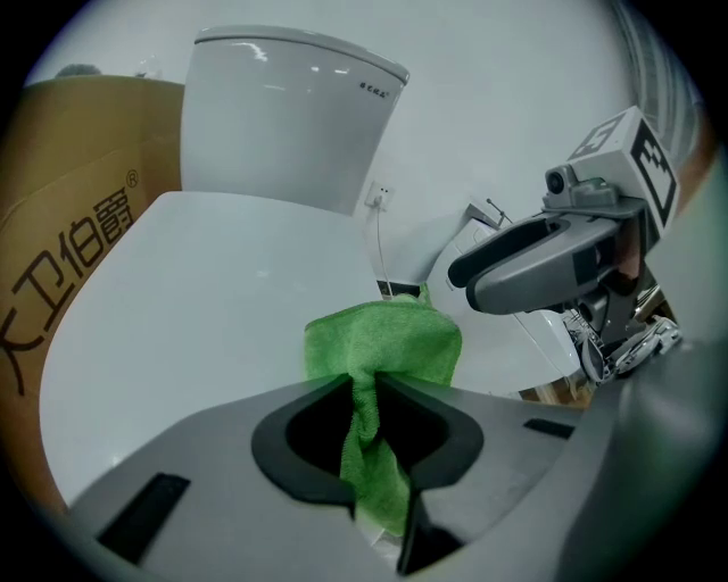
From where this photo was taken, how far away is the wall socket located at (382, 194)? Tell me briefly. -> It's roughly 52.1 centimetres from the lens.
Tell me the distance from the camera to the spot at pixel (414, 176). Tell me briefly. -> 49.7 centimetres or so.
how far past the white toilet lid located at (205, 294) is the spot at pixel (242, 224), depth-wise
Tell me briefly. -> 6.5 centimetres farther.
